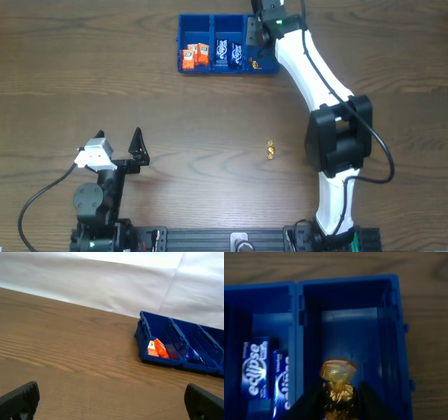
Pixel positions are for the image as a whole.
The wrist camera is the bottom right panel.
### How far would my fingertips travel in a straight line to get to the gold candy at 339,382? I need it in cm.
approx 1.5cm

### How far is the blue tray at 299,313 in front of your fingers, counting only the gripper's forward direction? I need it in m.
Approx. 0.073m.

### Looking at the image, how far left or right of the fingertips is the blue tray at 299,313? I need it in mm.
Roughly 43mm left for the blue tray at 299,313.

